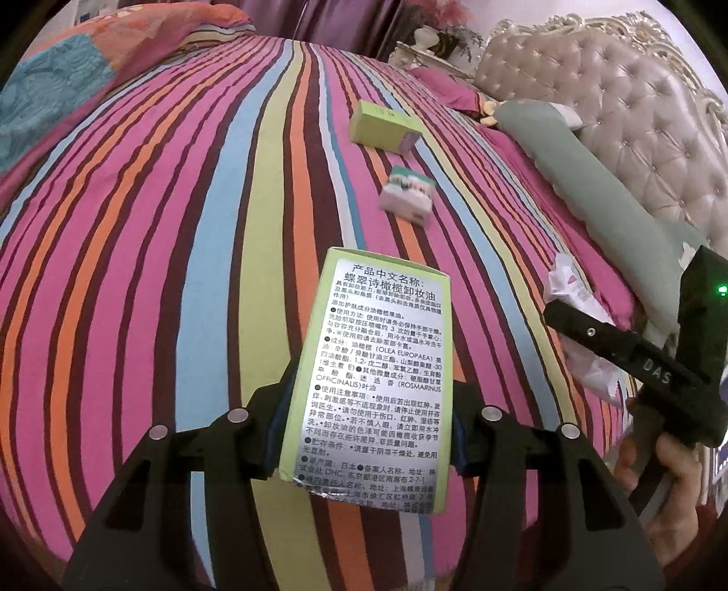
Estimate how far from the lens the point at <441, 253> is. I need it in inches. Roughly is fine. Roughly 10 inches
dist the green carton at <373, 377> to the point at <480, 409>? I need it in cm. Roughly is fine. Roughly 4 centimeters
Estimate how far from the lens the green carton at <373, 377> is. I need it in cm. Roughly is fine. Roughly 8 centimeters
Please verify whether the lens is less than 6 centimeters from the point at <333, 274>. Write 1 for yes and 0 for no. 0
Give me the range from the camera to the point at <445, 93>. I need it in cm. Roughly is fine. Roughly 82 centimeters
